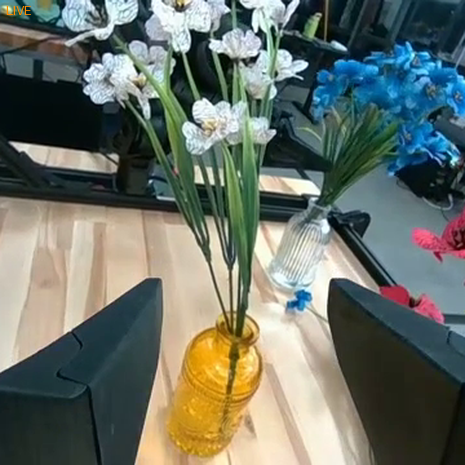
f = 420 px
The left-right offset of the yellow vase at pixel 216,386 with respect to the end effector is 1.1 centimetres to the left.
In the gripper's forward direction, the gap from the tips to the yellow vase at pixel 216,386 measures 15.7 centimetres.
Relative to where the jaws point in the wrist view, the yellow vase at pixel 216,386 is 16.6 centimetres down.
